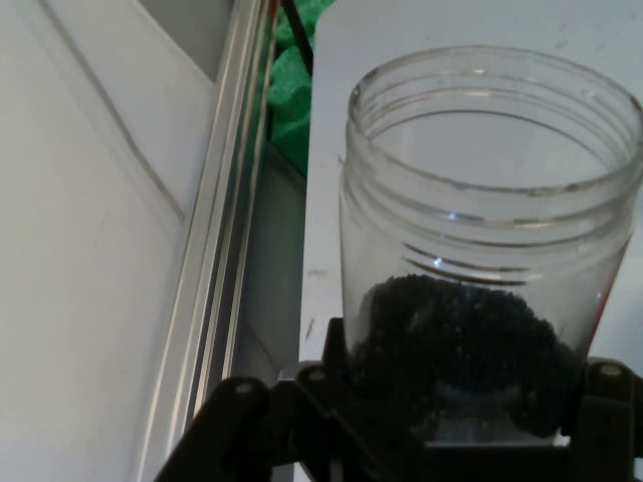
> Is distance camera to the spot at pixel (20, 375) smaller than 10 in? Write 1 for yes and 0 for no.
0
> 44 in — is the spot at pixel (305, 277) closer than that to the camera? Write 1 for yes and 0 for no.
1
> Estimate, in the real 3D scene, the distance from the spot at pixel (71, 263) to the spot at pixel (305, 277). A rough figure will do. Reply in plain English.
Between the spot at pixel (71, 263) and the spot at pixel (305, 277), the distance is 9 in.
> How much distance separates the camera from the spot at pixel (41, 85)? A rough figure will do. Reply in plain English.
The distance from the camera to the spot at pixel (41, 85) is 25 in.
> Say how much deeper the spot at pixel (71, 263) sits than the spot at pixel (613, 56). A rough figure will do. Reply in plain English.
The depth of the spot at pixel (71, 263) minus the depth of the spot at pixel (613, 56) comes out to 5 in.
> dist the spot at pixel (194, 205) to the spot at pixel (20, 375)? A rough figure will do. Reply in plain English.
The real-world distance between the spot at pixel (194, 205) and the spot at pixel (20, 375) is approximately 11 in.
